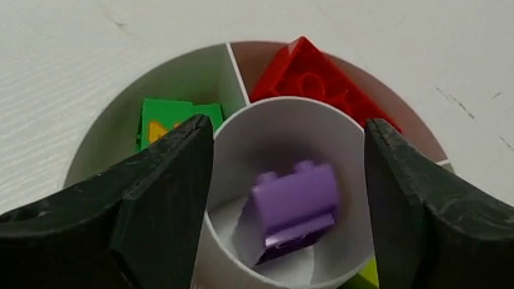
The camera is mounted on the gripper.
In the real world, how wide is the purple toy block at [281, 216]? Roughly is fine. 4 cm
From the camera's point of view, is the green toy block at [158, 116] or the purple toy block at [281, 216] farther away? The green toy block
